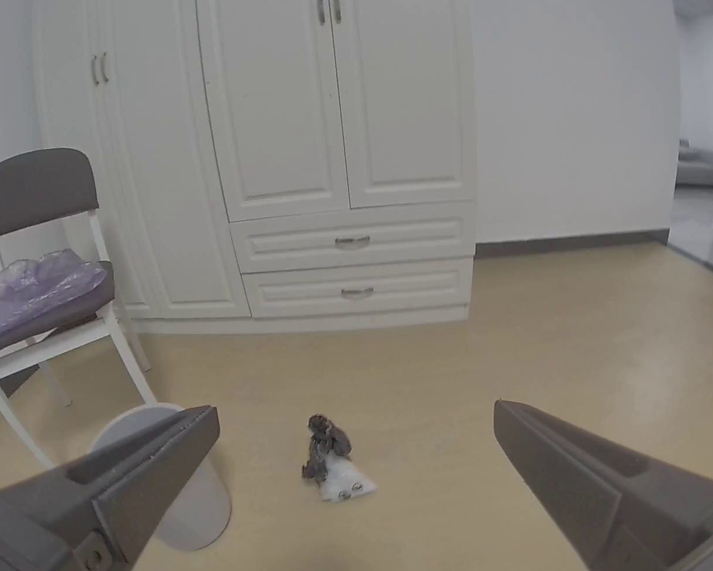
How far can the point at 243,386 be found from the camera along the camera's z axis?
889 mm

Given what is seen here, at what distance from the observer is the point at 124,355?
0.576 metres

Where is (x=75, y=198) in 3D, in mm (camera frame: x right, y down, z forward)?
(-812, -231, 644)

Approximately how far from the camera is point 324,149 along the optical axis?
823 mm

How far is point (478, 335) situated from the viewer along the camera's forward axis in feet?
3.325

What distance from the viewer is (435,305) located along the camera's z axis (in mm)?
1058

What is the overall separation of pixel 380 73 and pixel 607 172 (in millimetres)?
1471

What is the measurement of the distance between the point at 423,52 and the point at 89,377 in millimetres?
1585

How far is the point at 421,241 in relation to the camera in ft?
3.103

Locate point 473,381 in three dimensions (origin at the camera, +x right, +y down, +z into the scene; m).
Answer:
(0.335, 0.280, 0.828)

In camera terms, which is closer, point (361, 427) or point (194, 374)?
point (361, 427)

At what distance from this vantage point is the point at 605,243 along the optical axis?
1510mm

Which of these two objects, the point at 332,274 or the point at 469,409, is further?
the point at 332,274

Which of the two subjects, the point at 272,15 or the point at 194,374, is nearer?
the point at 272,15

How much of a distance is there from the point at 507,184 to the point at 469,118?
30.13 inches

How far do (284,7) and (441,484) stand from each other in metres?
1.253

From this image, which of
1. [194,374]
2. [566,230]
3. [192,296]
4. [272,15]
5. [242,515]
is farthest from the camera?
[566,230]

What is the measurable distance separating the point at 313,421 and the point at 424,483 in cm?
27.6

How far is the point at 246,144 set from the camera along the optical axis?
812mm

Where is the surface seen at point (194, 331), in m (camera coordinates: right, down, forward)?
(-0.655, 0.196, 1.139)

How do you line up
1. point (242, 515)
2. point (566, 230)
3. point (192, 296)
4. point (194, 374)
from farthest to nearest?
point (566, 230), point (192, 296), point (194, 374), point (242, 515)

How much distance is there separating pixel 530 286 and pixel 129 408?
63.79 inches

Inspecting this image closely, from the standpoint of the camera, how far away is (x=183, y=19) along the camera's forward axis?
0.619 metres
